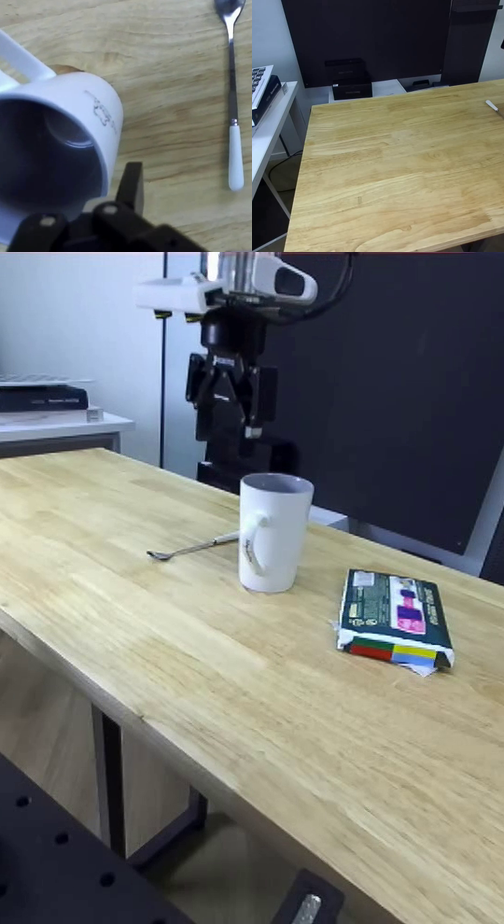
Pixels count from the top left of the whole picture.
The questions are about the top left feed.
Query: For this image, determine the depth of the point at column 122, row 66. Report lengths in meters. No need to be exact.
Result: 0.29
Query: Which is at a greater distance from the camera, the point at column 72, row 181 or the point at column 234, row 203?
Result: point at column 234, row 203
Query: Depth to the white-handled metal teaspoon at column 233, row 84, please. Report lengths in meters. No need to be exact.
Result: 0.28
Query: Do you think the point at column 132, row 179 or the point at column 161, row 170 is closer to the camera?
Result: point at column 132, row 179
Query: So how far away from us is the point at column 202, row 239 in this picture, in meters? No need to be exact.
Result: 0.33
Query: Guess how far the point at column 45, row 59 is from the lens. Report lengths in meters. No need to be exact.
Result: 0.29
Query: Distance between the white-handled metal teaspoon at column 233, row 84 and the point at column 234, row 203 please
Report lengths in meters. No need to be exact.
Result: 0.11
